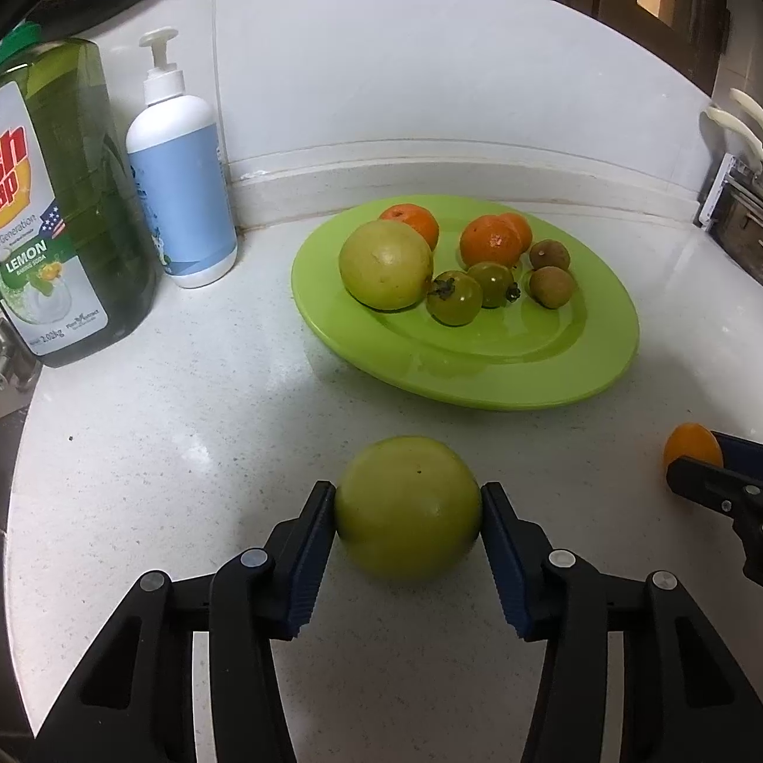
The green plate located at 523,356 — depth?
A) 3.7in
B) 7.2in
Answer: B) 7.2in
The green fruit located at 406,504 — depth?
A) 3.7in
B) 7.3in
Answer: A) 3.7in
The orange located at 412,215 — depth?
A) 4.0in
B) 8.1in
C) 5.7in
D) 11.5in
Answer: B) 8.1in
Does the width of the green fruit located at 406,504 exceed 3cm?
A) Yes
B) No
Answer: A) Yes
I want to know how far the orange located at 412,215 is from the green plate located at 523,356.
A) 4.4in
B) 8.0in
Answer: A) 4.4in
